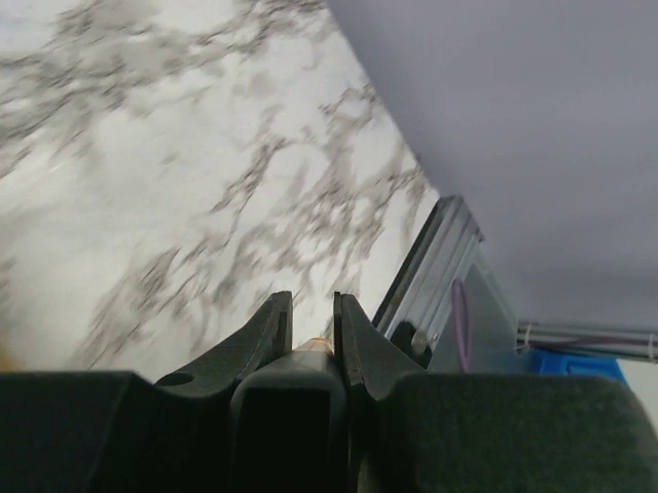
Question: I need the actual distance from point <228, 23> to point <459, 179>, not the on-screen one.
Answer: Taking depth into account, point <228, 23> and point <459, 179> are 342 mm apart.

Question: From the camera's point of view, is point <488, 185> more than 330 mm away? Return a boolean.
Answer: true

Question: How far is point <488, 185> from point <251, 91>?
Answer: Between point <488, 185> and point <251, 91>, the distance is 331 mm.

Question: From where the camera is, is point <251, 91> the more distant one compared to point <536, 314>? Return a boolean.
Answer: false

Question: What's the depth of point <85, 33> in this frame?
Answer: From where the picture was taken, point <85, 33> is about 263 mm away.

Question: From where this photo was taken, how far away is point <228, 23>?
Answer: The camera depth at point <228, 23> is 336 mm.

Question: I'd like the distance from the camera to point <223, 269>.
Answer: The depth of point <223, 269> is 324 mm.

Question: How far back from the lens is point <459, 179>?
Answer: The estimated depth of point <459, 179> from the camera is 540 mm.

